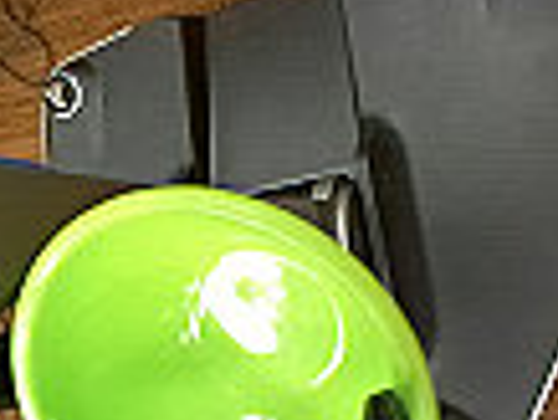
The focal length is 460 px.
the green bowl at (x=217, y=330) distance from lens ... 6.2 inches
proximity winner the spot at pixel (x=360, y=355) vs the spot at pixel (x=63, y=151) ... The spot at pixel (x=360, y=355)
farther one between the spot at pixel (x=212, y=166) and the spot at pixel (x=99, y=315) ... The spot at pixel (x=212, y=166)
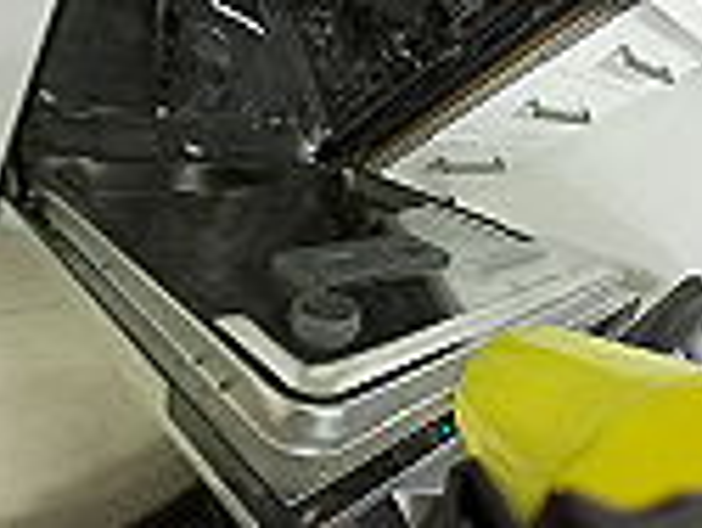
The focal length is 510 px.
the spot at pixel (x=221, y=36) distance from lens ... 41.1 inches
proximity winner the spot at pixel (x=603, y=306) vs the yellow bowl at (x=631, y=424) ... The yellow bowl at (x=631, y=424)
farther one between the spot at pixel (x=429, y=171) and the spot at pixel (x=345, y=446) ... The spot at pixel (x=429, y=171)
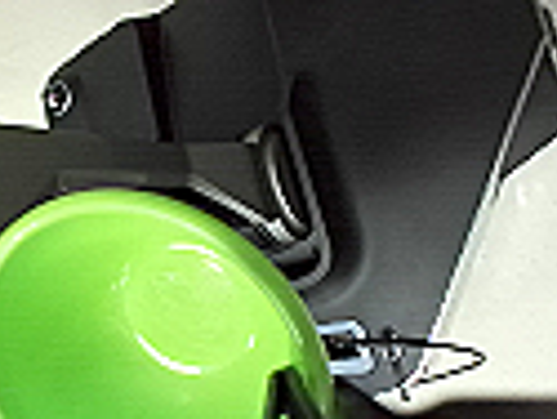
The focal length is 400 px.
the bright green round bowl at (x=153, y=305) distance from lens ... 6.6 inches
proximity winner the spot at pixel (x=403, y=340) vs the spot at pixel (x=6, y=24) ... The spot at pixel (x=403, y=340)
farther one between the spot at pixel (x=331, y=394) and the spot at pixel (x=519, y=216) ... The spot at pixel (x=519, y=216)
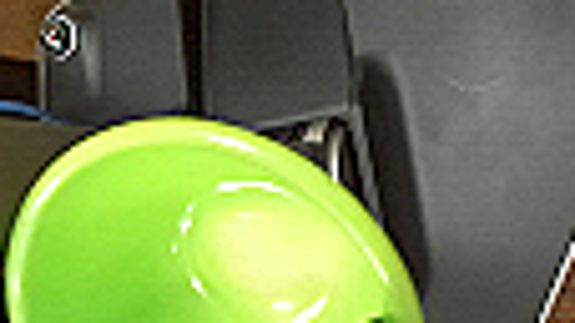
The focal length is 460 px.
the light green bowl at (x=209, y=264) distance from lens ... 6.7 inches
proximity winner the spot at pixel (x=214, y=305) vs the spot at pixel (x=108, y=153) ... The spot at pixel (x=108, y=153)
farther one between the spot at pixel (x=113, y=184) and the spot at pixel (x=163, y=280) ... The spot at pixel (x=163, y=280)
